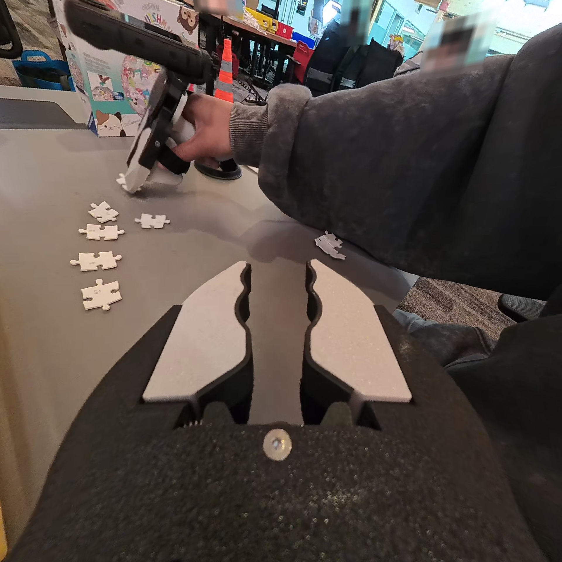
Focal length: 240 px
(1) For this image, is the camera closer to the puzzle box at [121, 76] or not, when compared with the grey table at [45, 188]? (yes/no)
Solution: no
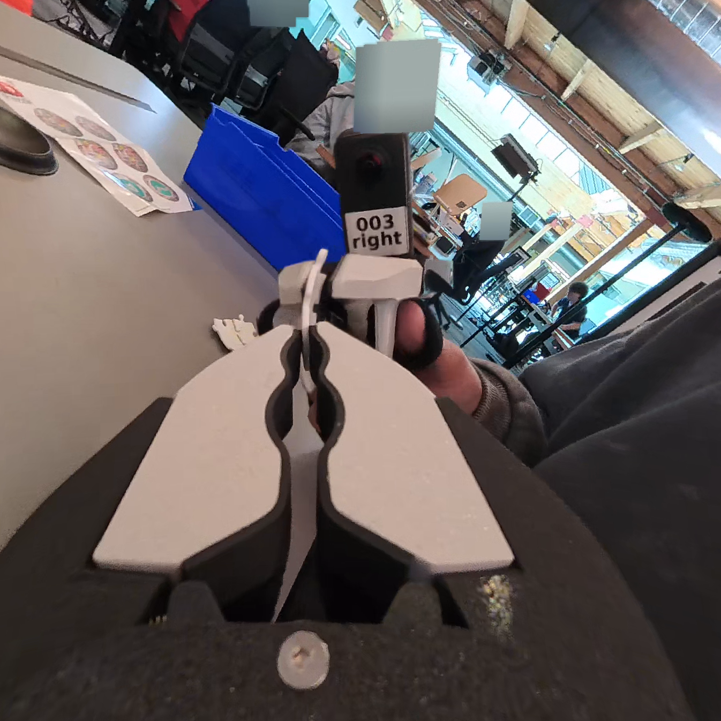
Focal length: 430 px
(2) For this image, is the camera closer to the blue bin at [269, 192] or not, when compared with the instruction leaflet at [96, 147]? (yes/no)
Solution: no
